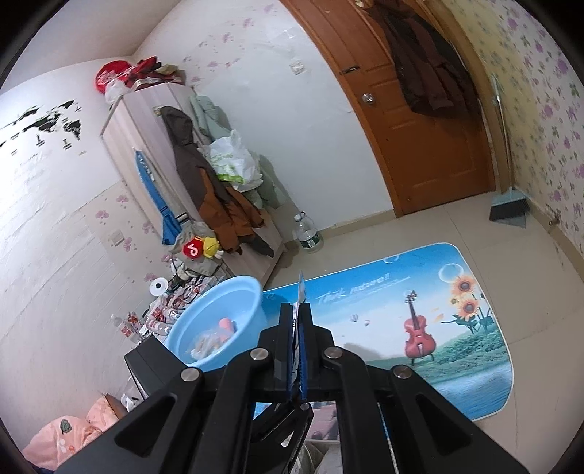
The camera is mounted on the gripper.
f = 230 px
Between pixel (x=422, y=293) and pixel (x=234, y=156), what's the distance?
[A] 62 cm
[B] 120 cm
[B]

depth check: pixel (x=131, y=352) vs pixel (x=121, y=185), which is farther
[A] pixel (x=121, y=185)
[B] pixel (x=131, y=352)
[A]

How far off is pixel (x=131, y=352) from pixel (x=282, y=340)?
[A] 23 cm
[B] 12 cm
[B]

If I'm looking through this camera, how far away is pixel (x=282, y=340)?
[A] 5 cm
[B] 18 cm
[C] 9 cm
[D] 2 cm
[C]

Tell me: pixel (x=376, y=218) or pixel (x=207, y=125), which is nearer the camera?
[A] pixel (x=207, y=125)
[B] pixel (x=376, y=218)
[A]

What's the straight distance from pixel (x=376, y=218) over to pixel (x=207, y=125)?
[A] 79 cm
[B] 44 cm
[C] 24 cm
[D] 143 cm
[D]

How far into the scene is pixel (x=234, y=156), counting from the camera?
[A] 296 cm
[B] 188 cm
[C] 119 cm
[C]

